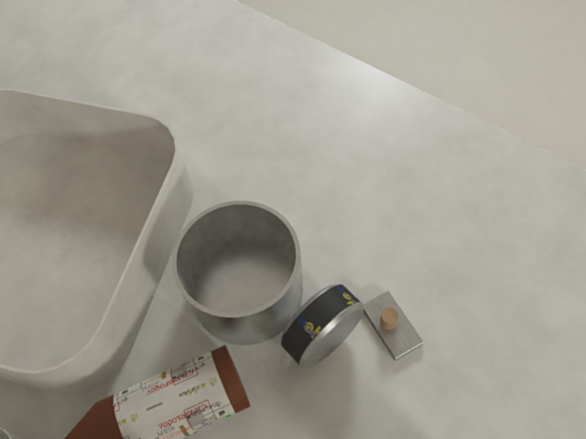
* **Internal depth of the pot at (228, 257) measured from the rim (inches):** 3.2
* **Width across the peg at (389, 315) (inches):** 0.7
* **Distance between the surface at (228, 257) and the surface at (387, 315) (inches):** 7.4
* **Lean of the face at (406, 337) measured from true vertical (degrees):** 90
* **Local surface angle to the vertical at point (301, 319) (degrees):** 64
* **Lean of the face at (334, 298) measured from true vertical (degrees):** 65
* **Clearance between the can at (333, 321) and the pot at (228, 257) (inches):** 0.6
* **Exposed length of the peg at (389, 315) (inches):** 0.7
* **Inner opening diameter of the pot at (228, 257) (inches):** 4.5
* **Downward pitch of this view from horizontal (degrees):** 60
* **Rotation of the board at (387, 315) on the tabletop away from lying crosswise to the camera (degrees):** 61
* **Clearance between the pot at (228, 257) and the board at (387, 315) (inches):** 2.5
